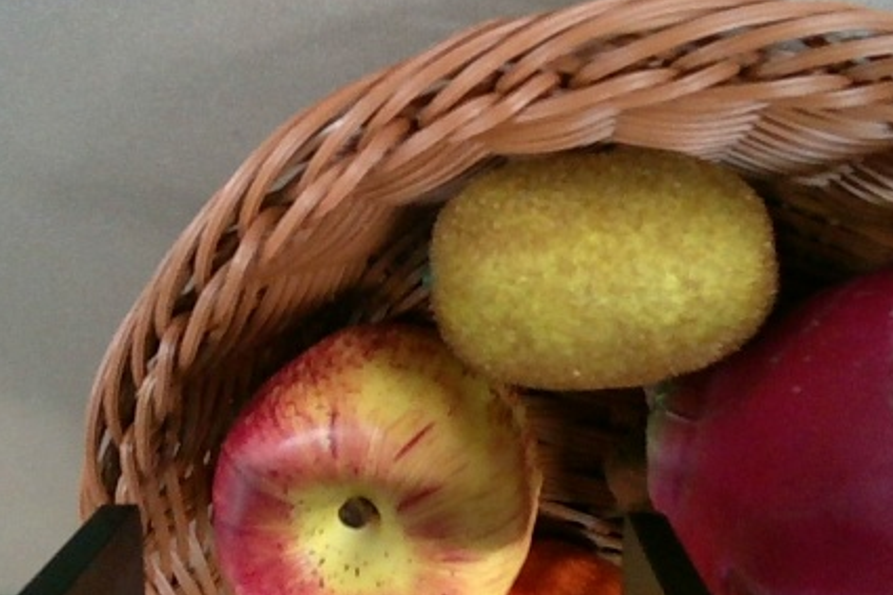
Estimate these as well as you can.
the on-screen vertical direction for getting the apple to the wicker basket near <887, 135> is up
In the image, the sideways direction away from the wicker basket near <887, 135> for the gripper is left.
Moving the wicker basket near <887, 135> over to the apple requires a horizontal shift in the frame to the left.
